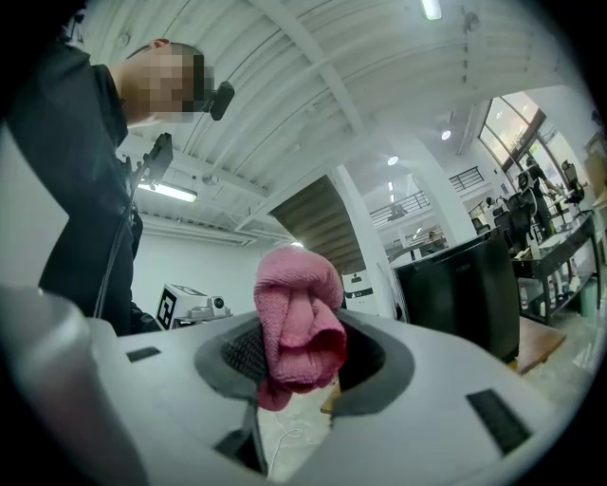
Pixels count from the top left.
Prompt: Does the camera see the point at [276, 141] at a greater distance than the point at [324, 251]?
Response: no

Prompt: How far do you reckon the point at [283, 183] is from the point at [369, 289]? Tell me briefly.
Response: Around 2.10 m.

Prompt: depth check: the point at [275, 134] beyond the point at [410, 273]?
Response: yes

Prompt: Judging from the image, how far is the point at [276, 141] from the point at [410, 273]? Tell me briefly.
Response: 1.87 m or so.

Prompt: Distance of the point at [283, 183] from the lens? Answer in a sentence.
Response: The point at [283, 183] sits about 2.09 m away.

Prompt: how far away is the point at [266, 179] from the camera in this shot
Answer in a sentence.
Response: Its depth is about 2.14 m.

